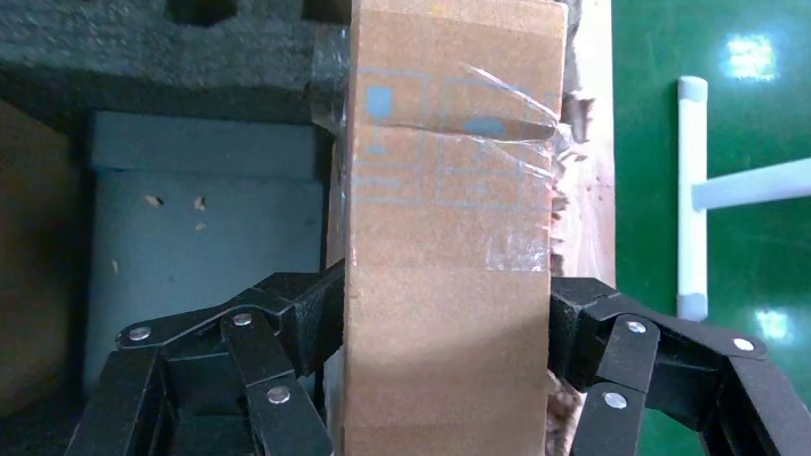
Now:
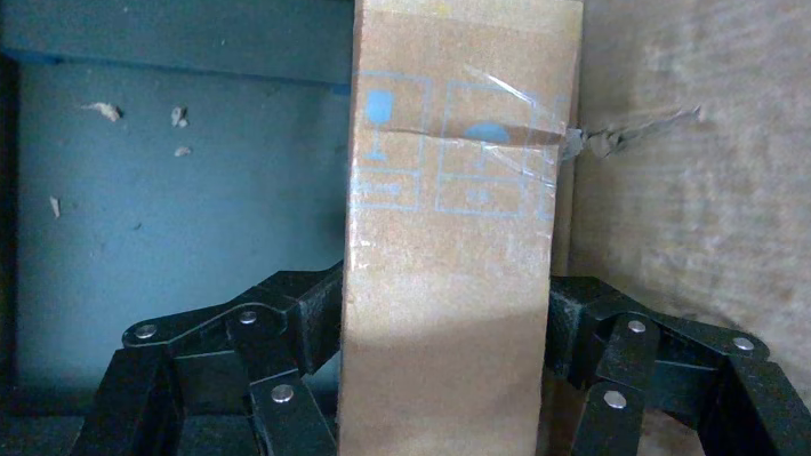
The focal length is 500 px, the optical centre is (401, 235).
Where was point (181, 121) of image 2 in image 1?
[200, 206]
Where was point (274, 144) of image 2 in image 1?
[264, 220]
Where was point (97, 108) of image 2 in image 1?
[146, 199]
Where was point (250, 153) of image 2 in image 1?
[247, 227]
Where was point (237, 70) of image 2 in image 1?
[238, 172]
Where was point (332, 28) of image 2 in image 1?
[302, 142]
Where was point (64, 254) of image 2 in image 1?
[119, 298]
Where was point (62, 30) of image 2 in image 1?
[127, 152]
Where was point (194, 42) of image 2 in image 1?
[211, 156]
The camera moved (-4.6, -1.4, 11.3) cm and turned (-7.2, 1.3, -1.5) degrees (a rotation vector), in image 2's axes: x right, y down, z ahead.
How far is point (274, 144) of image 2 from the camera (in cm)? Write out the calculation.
In image 1: (264, 220)
Lens distortion: small
Without the rotation = (264, 220) rotated by (7.2, -1.3, 1.5) degrees = (251, 152)
Shift in x = 251 - 274 = -23 px
Pixels from centre = 251 - 401 = -150 px
Depth = (focal length × move right - pixels from centre × move ahead) / shift = (500 × (-4.6) - (-150) × 11.3) / (-23) = (-2300 - (-1695)) / (-23) = -605 / (-23) = 26.3 cm
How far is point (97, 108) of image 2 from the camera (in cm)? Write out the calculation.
In image 1: (146, 199)
Lens distortion: small
Without the rotation = (146, 199) rotated by (7.2, -1.3, 1.5) degrees = (129, 127)
Shift in x = 129 - 97 = 32 px
Pixels from centre = 129 - 401 = -272 px
Depth = (focal length × move right - pixels from centre × move ahead) / shift = (500 × (-4.6) - (-272) × 11.3) / 32 = (-2300 - (-3073.6)) / 32 = 773.6 / 32 = 24.2 cm
